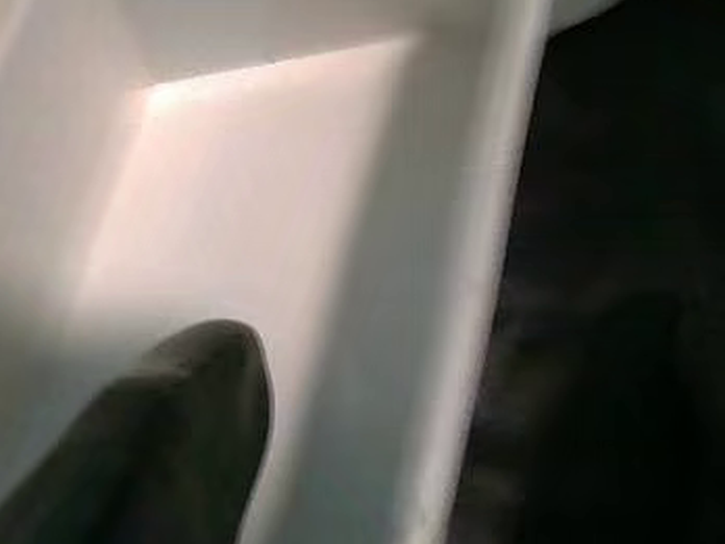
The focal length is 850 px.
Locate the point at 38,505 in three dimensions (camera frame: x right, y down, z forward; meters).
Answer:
(-0.025, 0.018, 0.066)

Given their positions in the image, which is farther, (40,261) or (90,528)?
(40,261)

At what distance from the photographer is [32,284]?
0.12 m

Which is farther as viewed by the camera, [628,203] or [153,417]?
[628,203]

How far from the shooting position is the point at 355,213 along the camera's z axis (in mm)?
136

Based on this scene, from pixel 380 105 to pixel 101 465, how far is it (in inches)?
3.40

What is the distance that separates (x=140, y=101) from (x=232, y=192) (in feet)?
0.08

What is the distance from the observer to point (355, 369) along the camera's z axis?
0.12 metres

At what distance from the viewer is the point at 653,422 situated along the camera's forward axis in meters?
0.11

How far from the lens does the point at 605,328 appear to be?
115mm

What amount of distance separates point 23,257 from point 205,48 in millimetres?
46

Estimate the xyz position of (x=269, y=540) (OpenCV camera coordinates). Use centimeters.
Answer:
(-1.2, 3.6, 11.4)

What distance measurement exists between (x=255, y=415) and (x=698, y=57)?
0.315ft

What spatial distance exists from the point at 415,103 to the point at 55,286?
0.206ft

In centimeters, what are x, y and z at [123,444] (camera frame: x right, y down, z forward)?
(-1.9, 1.4, 6.9)

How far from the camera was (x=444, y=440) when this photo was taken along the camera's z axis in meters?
0.08

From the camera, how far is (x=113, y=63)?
138 mm

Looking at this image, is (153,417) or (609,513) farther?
(609,513)

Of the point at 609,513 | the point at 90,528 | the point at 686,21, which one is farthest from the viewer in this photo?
the point at 686,21

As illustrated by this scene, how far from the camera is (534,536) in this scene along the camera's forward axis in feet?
0.33

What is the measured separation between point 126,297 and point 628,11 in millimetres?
98

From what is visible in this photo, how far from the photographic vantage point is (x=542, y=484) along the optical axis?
103 mm

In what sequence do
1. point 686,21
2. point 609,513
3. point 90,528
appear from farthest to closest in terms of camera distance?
point 686,21 → point 609,513 → point 90,528
